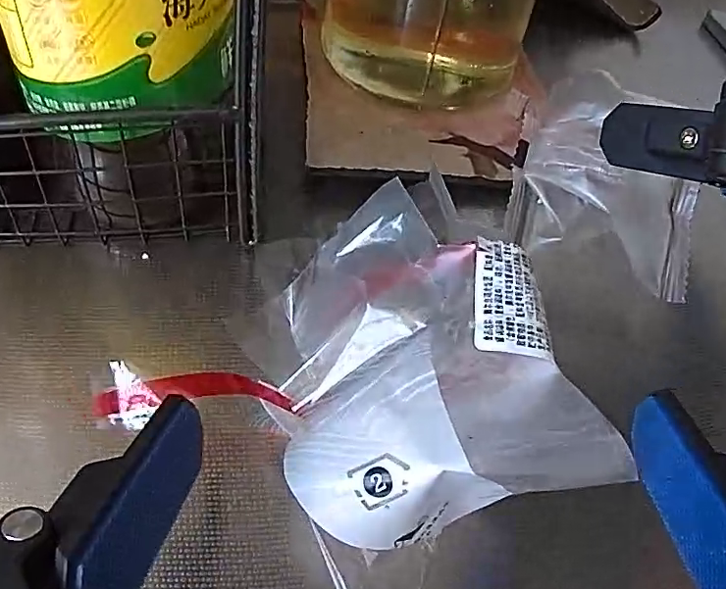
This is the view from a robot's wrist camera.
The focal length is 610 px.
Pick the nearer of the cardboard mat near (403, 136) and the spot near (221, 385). The spot near (221, 385).
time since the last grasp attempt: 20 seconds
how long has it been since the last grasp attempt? it's been 20 seconds since the last grasp attempt.
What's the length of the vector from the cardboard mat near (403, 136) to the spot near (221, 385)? 4.3 inches.
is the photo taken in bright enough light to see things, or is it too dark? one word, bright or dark bright
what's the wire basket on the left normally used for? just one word storage
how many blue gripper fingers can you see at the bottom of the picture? there are two blue gripper fingers.
